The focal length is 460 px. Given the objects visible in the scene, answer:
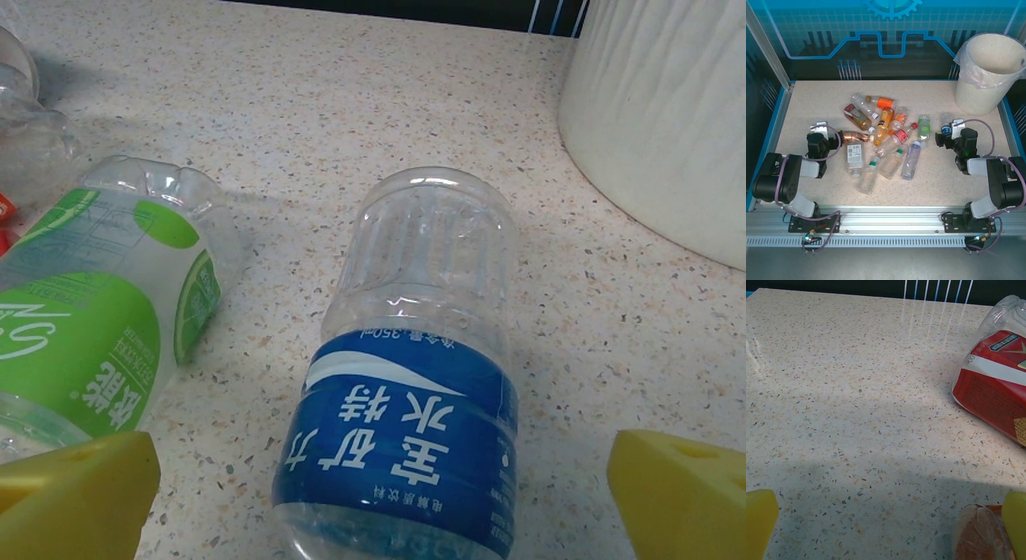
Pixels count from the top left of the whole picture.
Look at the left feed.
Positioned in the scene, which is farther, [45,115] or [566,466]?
[45,115]

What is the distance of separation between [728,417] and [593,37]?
187 millimetres

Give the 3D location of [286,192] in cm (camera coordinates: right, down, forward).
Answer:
(-4.8, -4.9, 24.5)

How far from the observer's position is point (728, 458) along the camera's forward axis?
0.074m

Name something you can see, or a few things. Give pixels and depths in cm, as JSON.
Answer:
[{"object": "blue-labelled bottle", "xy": [409, 397], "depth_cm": 11.7}]

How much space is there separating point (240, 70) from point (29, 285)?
0.246 metres

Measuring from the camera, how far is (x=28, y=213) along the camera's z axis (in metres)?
0.223

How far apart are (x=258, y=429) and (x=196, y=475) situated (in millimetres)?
25

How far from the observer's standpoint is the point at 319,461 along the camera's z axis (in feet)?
0.358

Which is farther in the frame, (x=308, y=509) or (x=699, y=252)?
(x=699, y=252)

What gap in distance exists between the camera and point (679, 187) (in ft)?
0.676

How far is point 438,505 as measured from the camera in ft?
0.335

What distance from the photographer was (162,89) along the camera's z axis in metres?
0.305

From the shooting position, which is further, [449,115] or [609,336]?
[449,115]

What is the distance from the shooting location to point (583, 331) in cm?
19.6

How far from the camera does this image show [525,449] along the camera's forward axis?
0.164 m

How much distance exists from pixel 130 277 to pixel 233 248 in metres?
0.057

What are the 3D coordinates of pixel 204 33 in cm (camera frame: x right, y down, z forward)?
(-13.4, -19.8, 35.7)
